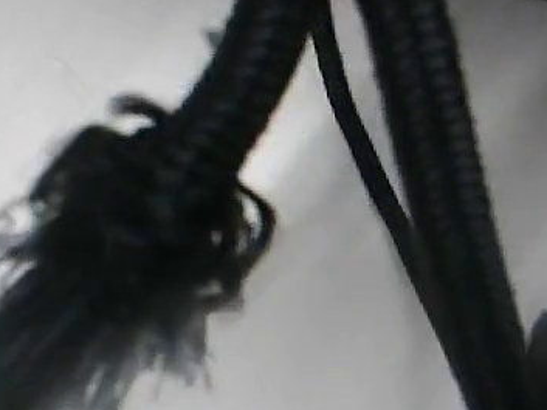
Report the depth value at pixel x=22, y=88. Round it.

25 cm

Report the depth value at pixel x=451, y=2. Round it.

24 cm

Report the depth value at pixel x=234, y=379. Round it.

24 cm

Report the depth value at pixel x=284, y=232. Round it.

24 cm

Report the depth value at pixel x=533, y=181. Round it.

23 cm

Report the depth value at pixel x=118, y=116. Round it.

25 cm

